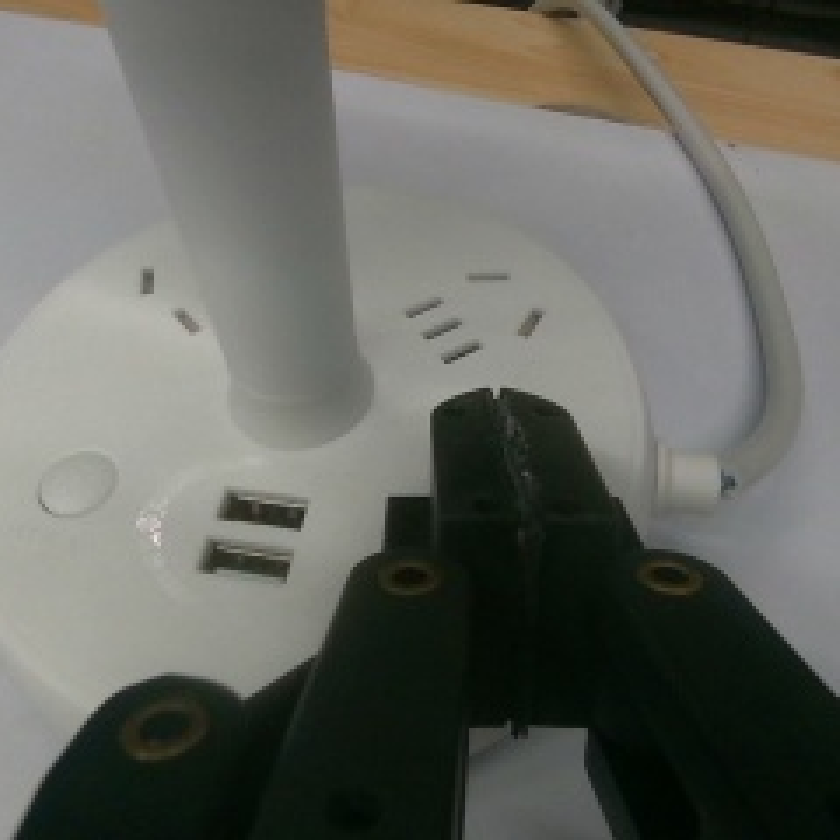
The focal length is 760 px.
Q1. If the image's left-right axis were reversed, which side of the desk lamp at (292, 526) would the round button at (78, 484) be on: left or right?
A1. Right.

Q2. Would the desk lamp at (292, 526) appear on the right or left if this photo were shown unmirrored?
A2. Left.

